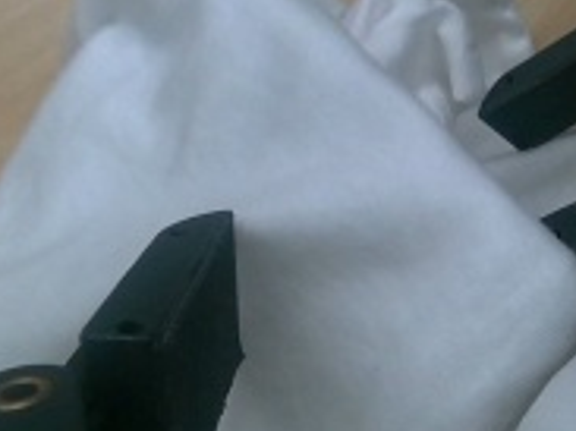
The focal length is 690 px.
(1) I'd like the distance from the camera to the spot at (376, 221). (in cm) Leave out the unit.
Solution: 9.2
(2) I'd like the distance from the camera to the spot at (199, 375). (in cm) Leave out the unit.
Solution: 8.1
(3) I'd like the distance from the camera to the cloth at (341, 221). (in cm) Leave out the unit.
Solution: 9.3
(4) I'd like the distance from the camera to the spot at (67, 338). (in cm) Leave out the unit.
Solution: 10.5
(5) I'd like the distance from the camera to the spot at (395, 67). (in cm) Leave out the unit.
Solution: 16.4
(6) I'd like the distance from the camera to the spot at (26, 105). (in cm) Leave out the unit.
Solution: 24.0
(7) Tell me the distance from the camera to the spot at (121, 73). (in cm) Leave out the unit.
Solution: 13.1
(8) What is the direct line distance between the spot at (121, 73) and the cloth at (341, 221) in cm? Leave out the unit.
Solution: 6.0
